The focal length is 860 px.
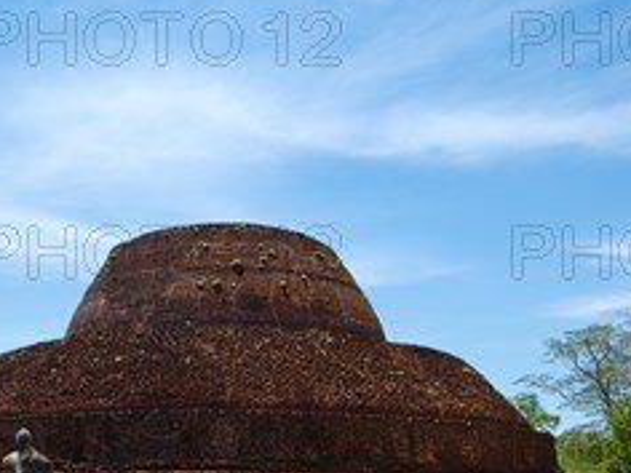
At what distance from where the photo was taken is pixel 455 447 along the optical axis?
67.4 feet

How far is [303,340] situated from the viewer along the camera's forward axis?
22.0 m

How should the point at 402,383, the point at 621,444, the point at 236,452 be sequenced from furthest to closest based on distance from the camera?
the point at 621,444, the point at 402,383, the point at 236,452

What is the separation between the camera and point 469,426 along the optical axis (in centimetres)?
2129

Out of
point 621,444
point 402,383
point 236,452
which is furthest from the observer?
point 621,444

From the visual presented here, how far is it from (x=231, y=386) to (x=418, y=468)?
185 inches

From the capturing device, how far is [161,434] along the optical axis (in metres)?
18.3

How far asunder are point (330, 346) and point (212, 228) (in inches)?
269

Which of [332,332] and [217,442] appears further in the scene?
[332,332]

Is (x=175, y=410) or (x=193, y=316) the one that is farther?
(x=193, y=316)

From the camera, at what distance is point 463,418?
70.3 ft

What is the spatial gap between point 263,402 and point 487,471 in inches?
238

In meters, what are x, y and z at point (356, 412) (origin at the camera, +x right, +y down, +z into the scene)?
(0.93, 4.12, 19.61)

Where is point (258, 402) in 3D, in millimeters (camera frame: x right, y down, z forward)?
(-1329, 3811, 19165)

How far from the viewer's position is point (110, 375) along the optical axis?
2003cm

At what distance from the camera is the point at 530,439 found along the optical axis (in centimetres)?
2357

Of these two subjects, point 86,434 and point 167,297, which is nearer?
point 86,434

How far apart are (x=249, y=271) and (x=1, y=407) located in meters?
8.62

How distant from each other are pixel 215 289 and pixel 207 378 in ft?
17.7

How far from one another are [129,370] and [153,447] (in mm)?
2550

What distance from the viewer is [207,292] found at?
2471cm

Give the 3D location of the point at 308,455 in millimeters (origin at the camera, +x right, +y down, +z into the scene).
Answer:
(-165, 4850, 18468)

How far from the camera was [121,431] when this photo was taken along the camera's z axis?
60.3 feet
